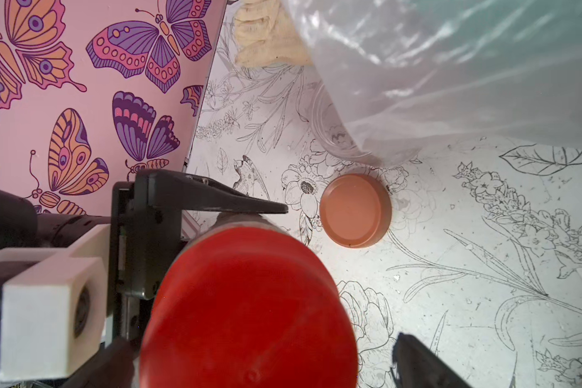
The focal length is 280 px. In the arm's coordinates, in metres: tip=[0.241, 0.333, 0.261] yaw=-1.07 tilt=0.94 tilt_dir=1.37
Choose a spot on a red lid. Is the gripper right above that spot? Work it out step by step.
Red lid: pixel (248, 356)
Going straight down, the gripper lands at: (264, 354)
Error right in the image: about 0.008 m (measured parallel to the ground, though from here the point appears left of the landing spot)
Error up in the image: about 0.006 m
Image right, in the arm's axes = (cos(yaw), sin(yaw)) = (cos(-1.07), sin(-1.07)) = (0.480, -0.877)
Image up, in the arm's axes = (-sin(yaw), cos(yaw)) = (0.877, 0.480)
Move = error right * image right + error up * image up = 0.008 * (0.480, -0.877) + 0.006 * (0.877, 0.480) = (0.009, -0.004) m
Goal = tip + move = (0.241, 0.333) + (0.009, -0.004) = (0.250, 0.329) m
Distance to move = sqrt(0.009^2 + (-0.004)^2) = 0.010 m
Lined up (within 0.02 m)? 0.010 < 0.02, so yes
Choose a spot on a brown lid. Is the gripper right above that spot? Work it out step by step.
Brown lid: pixel (356, 202)
Going straight down, the gripper lands at: (264, 354)
Error right in the image: about -0.088 m (measured parallel to the ground, though from here the point appears right of the landing spot)
Error up in the image: about 0.064 m
Image right, in the arm's axes = (cos(yaw), sin(yaw)) = (cos(-1.07), sin(-1.07)) = (0.480, -0.877)
Image up, in the arm's axes = (-sin(yaw), cos(yaw)) = (0.877, 0.480)
Move = error right * image right + error up * image up = -0.088 * (0.480, -0.877) + 0.064 * (0.877, 0.480) = (0.014, 0.108) m
Goal = tip + move = (0.241, 0.333) + (0.014, 0.108) = (0.255, 0.441) m
Distance to move = sqrt(0.014^2 + 0.108^2) = 0.109 m
Lined up (within 0.02 m)? 0.109 >= 0.02, so no
